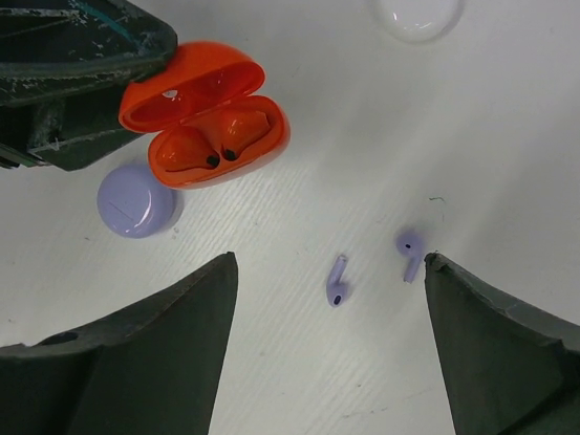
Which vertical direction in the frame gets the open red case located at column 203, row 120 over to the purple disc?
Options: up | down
down
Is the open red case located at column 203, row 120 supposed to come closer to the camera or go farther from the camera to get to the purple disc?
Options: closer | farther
farther
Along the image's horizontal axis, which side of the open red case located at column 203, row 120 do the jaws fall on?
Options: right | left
right
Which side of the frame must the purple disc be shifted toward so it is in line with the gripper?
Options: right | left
right
